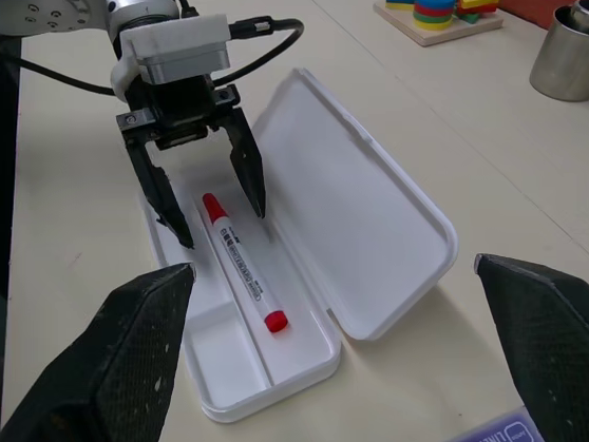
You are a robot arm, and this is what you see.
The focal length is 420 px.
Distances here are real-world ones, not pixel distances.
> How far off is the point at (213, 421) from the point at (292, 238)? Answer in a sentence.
Between the point at (292, 238) and the point at (213, 421), the distance is 5.0 in.
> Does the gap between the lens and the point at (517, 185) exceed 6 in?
yes
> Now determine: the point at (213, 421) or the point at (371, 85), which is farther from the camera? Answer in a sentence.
Seen from the camera, of the point at (213, 421) and the point at (371, 85) the further one is the point at (371, 85).
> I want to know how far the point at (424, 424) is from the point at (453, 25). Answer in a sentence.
As the crow flies, the point at (424, 424) to the point at (453, 25) is 18.7 in.
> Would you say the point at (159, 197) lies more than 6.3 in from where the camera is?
yes
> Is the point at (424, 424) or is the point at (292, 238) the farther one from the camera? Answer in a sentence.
As for the point at (424, 424) and the point at (292, 238), the farther away is the point at (292, 238).
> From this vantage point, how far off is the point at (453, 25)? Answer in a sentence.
From where the picture was taken, the point at (453, 25) is about 20.2 in away.
